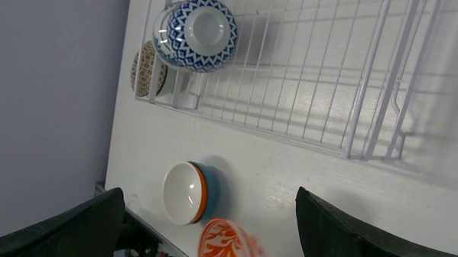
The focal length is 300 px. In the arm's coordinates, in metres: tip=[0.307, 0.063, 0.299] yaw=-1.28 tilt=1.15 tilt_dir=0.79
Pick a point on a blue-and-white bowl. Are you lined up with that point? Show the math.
Blue-and-white bowl: pixel (202, 25)
Spot straight below the gripper: (399, 184)
Error right in the picture: about -0.211 m
Error up in the picture: about 0.224 m
Picture right, in the arm's axes = (cos(yaw), sin(yaw)) = (cos(-1.28), sin(-1.28)) = (0.287, -0.958)
Picture up, in the arm's axes = (-sin(yaw), cos(yaw)) = (0.958, 0.287)
Move = error right * picture right + error up * picture up = -0.211 * (0.287, -0.958) + 0.224 * (0.958, 0.287) = (0.154, 0.266) m
Goal = tip + move = (0.307, 0.063) + (0.154, 0.266) = (0.461, 0.329) m
Distance to move = sqrt(0.154^2 + 0.266^2) = 0.307 m
Lined up (within 0.02 m)? 0.307 >= 0.02, so no
